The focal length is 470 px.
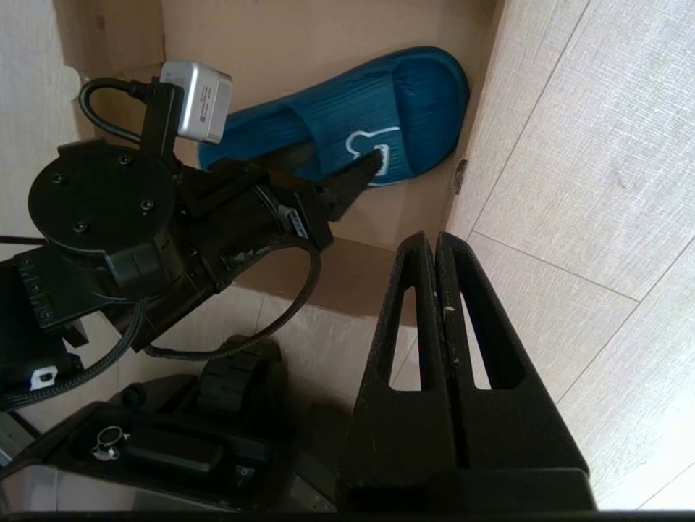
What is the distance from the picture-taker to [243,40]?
45.6cm

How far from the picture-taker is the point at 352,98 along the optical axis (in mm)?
404

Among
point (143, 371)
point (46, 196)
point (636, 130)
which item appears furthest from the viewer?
point (143, 371)

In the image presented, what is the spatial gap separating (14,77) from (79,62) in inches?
10.00

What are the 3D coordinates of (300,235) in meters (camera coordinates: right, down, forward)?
(-0.029, -0.016, 0.298)

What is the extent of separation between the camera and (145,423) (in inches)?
19.94

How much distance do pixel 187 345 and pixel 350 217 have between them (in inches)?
13.86

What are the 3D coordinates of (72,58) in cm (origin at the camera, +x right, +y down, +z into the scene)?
(-20.8, -15.4, 37.8)

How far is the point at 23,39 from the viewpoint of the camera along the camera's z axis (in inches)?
21.04

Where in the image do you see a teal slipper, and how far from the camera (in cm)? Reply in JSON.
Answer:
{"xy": [363, 130], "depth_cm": 41.3}

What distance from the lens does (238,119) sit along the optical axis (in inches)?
18.20

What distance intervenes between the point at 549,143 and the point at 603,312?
0.666 feet

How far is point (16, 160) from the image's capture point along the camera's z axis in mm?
628

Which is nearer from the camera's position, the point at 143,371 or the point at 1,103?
the point at 1,103

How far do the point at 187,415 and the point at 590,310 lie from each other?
0.456 meters

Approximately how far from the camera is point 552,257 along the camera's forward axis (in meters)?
0.477

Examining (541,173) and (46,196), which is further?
(541,173)

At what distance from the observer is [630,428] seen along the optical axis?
1.826 feet
